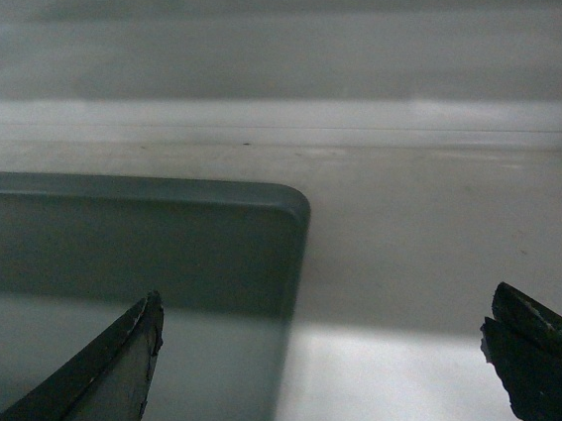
- Less than 200 mm between the lens and the surface at <131, 392>? (yes/no)
- Yes
- In this picture, how far from the camera is the surface at <307, 387>?
- 197 mm
- Camera distance of the surface at <318, 305>?
- 237 mm
